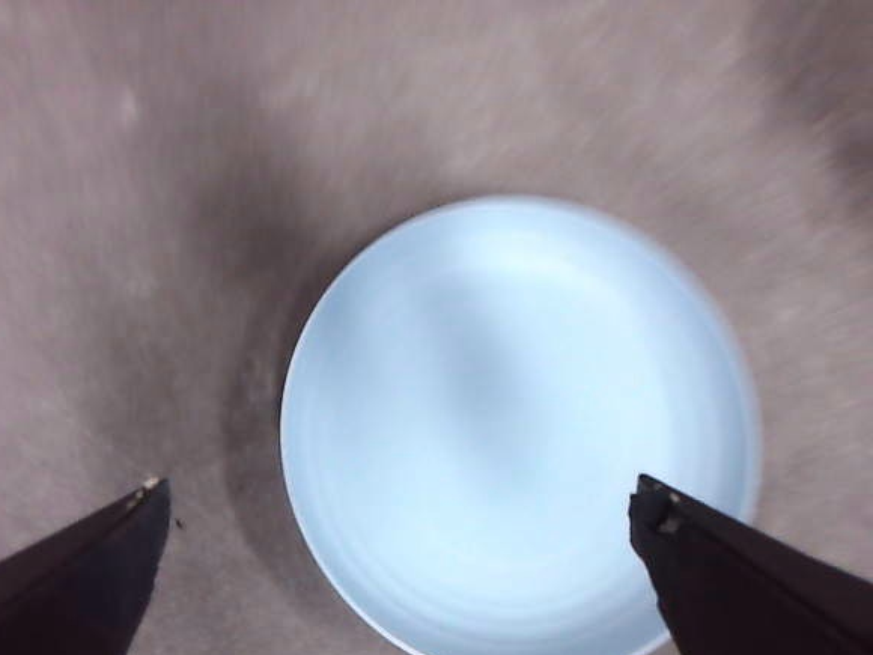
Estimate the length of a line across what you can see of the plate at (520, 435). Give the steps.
Actual size ≈ 21.2 cm
Edge pixels: (381, 634), (650, 241)
Apparent size = √((650 − 381)² + (634 − 241)²) = 476 px
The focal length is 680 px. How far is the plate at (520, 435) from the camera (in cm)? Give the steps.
Depth = focal length × actual size ÷ apparent size = 680 × 21.2 ÷ 476 = 30.3 cm
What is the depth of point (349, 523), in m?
0.295
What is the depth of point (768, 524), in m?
0.312
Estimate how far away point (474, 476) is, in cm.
30.6
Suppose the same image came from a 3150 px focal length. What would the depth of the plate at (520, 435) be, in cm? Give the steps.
Depth = focal length × actual size ÷ apparent size = 3150 × 21.2 ÷ 476 = 140.3 cm
